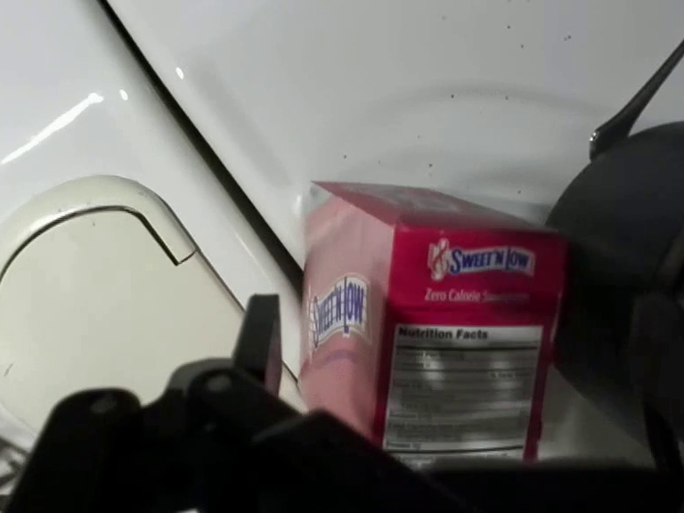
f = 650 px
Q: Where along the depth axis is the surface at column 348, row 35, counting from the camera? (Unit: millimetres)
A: I'd estimate 349 millimetres.
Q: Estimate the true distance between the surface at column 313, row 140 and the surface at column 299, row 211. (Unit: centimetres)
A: Somewhere around 4.0 centimetres.
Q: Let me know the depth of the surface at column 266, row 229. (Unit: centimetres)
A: 36.8 centimetres.
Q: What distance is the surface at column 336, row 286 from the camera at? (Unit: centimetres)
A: Estimated at 28.8 centimetres.
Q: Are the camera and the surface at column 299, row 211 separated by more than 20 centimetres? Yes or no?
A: yes
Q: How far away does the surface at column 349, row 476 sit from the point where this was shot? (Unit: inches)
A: Its depth is about 3.4 inches.
